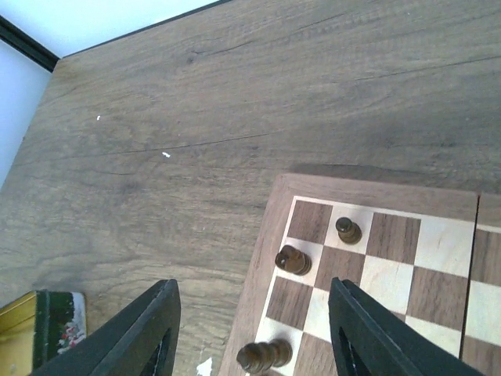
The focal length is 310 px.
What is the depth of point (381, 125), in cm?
26.3
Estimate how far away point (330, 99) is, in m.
0.295
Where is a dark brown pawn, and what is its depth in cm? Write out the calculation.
Position in the image: (291, 260)
Edges: (288, 271), (299, 250)
Size in pixels = √((299 − 288)² + (271 − 250)²) = 24 px
Actual size ≈ 1.5 cm
Distance = focal length × actual size ÷ size in pixels = 310 × 1.5 ÷ 24 = 19.4 cm
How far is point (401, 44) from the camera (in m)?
0.282
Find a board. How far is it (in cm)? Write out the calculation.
Position in the image: (411, 258)
Edges: (248, 274), (469, 274)
Size in pixels = 469 − 248 = 221 px
Actual size ≈ 14.7 cm
Distance = focal length × actual size ÷ size in pixels = 310 × 14.7 ÷ 221 = 20.6 cm
